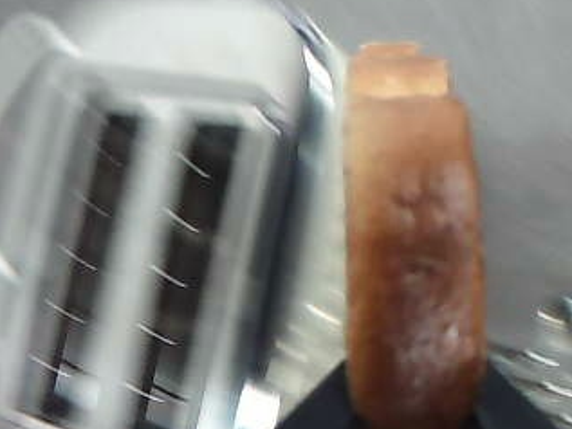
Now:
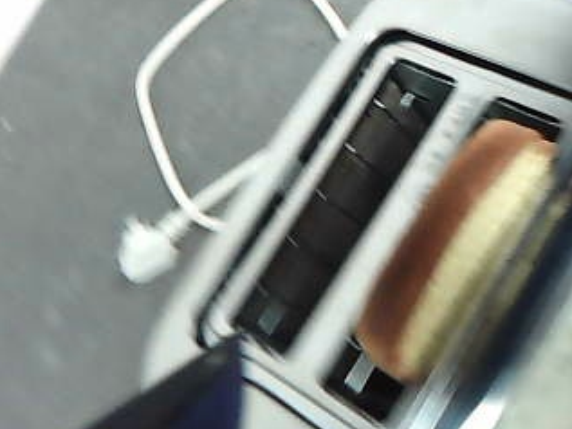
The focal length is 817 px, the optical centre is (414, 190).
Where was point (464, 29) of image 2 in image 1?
[136, 57]
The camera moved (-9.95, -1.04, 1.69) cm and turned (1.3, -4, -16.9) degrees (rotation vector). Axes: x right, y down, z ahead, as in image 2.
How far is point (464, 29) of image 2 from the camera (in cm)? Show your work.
Match in image 1: (136, 57)
Lens distortion: small
Corrected for the turn = (136, 57) rotated by (-1.3, 4, 16.9) degrees = (245, 13)
Shift in x = 245 - 464 = -219 px
Pixels from centre = 245 - 414 = -169 px
Depth = (focal length * move right - pixels from centre * move ahead) / shift = (817 * (-9.95) - (-169) * 1.69) / (-219) = (-8129.15 - (-285.61)) / (-219) = -7843.54 / (-219) = 35.8 cm
